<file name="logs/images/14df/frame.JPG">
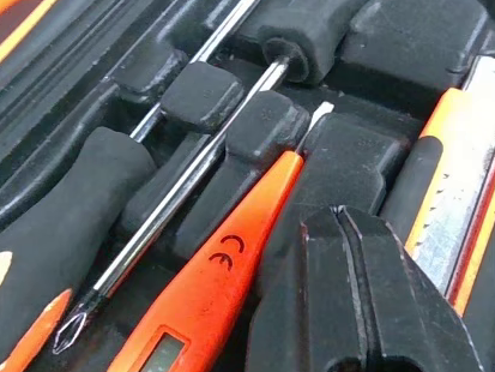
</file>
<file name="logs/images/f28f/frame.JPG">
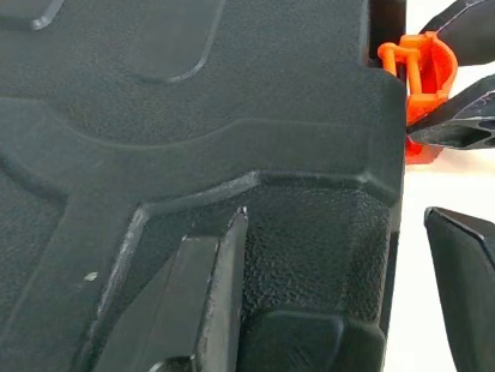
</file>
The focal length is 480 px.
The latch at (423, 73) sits 151 mm from the camera.
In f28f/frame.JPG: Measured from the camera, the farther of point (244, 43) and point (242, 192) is point (244, 43).
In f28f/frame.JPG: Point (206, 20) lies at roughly 147 mm from the camera.
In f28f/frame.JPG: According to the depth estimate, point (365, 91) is 125 mm from the camera.
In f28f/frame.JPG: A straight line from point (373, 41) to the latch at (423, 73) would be 20 mm long.
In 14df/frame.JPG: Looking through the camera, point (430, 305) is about 62 mm away.
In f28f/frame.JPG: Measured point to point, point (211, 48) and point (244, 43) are 9 mm apart.
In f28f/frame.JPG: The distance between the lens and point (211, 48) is 141 mm.
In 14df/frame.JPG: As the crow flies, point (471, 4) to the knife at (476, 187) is 57 mm.
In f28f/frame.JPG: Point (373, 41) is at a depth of 156 mm.
